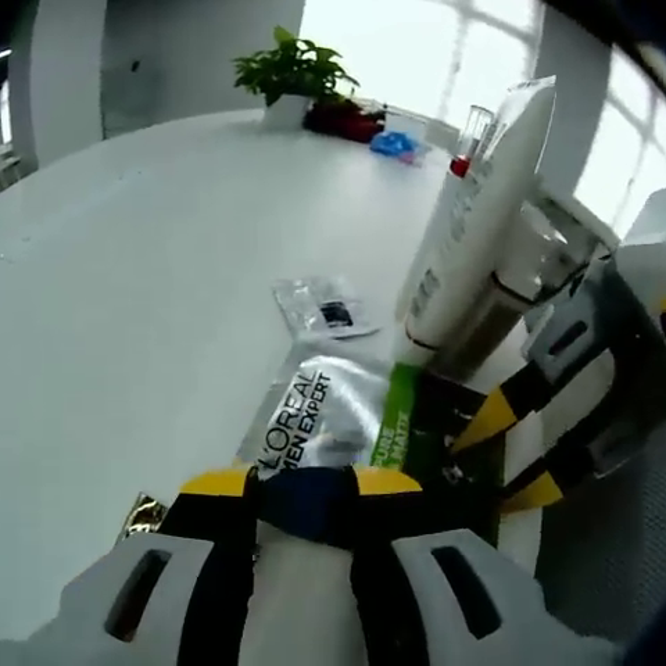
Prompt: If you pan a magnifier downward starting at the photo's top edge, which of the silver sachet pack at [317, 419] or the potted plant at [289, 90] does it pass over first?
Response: The potted plant

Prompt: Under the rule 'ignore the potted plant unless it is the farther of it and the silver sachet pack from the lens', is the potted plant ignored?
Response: No

